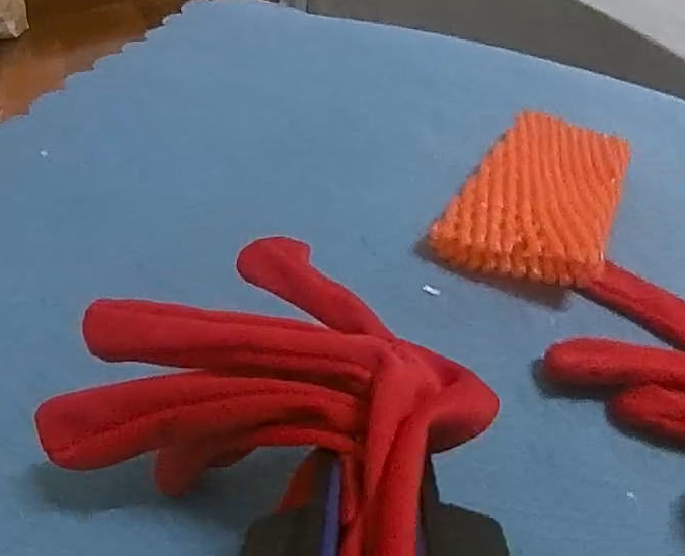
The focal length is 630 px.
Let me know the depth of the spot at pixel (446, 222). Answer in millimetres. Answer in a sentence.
In camera coordinates, the spot at pixel (446, 222) has a depth of 245 mm.
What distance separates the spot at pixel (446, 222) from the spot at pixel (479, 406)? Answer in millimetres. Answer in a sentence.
The segment joining the spot at pixel (446, 222) and the spot at pixel (479, 406) has a length of 129 mm.
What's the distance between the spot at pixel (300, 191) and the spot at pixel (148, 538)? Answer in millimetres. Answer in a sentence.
The distance from the spot at pixel (300, 191) to the spot at pixel (148, 538) is 170 mm.
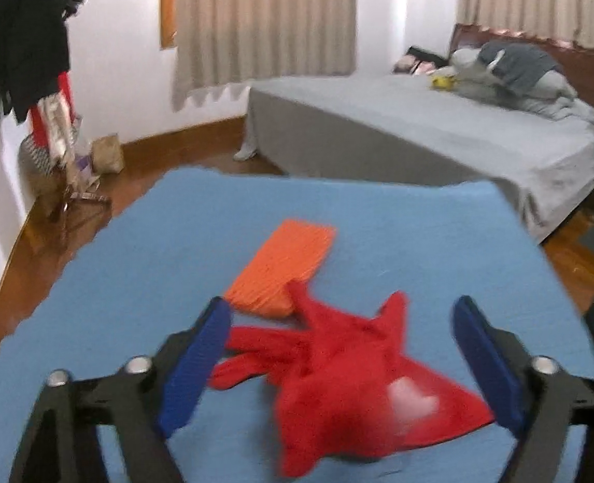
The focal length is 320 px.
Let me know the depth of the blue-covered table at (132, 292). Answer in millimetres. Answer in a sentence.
In camera coordinates, the blue-covered table at (132, 292) has a depth of 305 mm.
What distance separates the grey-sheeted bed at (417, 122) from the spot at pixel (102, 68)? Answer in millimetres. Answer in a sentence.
The segment joining the grey-sheeted bed at (417, 122) and the spot at pixel (102, 68) has a length of 2080 mm.
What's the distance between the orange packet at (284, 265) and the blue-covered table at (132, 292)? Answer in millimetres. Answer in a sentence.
The distance from the orange packet at (284, 265) to the blue-covered table at (132, 292) is 168 mm.
